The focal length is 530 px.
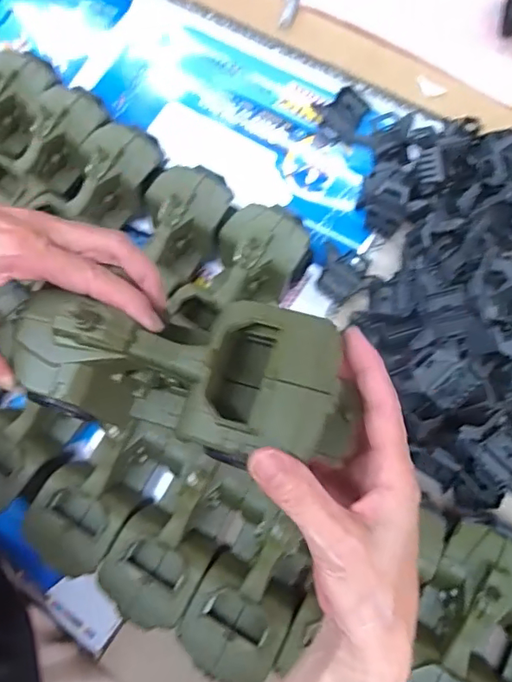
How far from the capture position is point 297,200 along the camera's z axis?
58.0 centimetres

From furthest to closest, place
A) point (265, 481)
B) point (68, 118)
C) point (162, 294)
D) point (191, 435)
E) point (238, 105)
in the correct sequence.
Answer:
1. point (238, 105)
2. point (68, 118)
3. point (162, 294)
4. point (191, 435)
5. point (265, 481)

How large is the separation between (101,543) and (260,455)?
0.274m

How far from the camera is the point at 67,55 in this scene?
0.696 m

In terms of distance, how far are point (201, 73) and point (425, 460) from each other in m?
0.507

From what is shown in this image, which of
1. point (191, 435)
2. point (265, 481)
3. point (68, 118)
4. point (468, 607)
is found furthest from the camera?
point (68, 118)

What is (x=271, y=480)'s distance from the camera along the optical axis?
23.1 centimetres

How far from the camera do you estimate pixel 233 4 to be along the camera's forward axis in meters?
0.667

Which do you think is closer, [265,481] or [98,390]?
[265,481]

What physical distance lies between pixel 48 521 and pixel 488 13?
706 mm

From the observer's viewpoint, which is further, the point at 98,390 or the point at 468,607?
the point at 468,607

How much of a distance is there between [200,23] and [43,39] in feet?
0.700

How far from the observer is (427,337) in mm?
499

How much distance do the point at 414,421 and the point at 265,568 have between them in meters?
0.182

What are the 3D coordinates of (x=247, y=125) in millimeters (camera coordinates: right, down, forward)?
(-10, -248, 624)

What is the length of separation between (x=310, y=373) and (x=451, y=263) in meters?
0.337

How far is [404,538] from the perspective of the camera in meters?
0.243

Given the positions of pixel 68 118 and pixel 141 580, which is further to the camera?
pixel 68 118

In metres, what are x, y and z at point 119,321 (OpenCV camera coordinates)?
(-0.070, -0.010, 0.269)

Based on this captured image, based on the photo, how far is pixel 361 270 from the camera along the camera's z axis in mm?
558

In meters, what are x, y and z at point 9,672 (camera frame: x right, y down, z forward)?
(-0.157, 0.211, 0.326)

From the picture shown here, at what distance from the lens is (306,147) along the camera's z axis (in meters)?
0.615

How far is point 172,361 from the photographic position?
275mm
